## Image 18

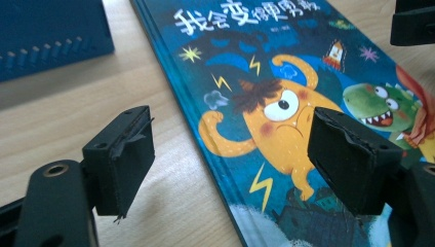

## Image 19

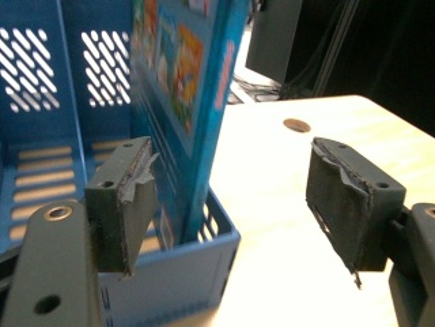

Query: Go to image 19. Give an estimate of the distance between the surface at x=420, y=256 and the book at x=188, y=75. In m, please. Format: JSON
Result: {"estimate_m": 0.128}
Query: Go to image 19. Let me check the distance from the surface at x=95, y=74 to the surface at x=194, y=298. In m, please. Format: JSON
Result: {"estimate_m": 0.268}
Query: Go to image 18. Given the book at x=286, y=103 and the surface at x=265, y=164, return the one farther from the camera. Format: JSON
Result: {"estimate": "book at x=286, y=103"}
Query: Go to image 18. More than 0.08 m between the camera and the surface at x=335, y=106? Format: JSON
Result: {"estimate": true}
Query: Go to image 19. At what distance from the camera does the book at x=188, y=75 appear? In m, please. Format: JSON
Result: {"estimate_m": 0.156}
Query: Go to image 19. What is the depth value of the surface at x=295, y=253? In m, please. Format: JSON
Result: {"estimate_m": 0.292}
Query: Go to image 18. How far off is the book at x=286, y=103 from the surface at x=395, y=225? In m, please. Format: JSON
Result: {"estimate_m": 0.114}
